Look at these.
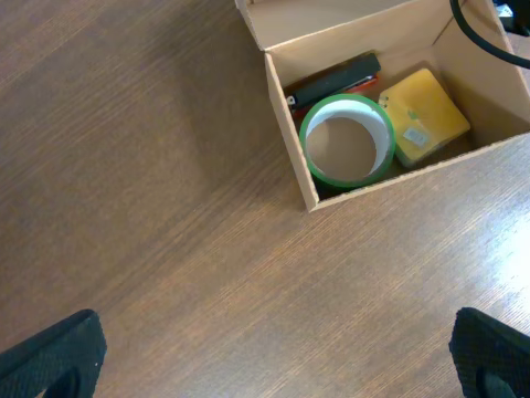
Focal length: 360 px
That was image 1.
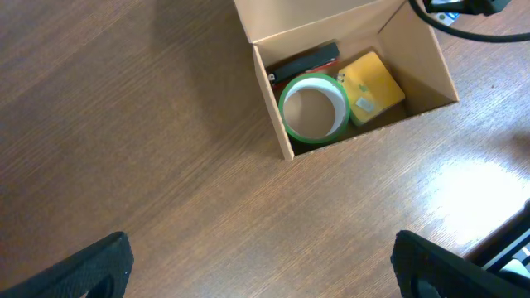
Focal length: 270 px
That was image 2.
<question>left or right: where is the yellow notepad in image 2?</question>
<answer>right</answer>
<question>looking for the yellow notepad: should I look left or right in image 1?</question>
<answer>right</answer>
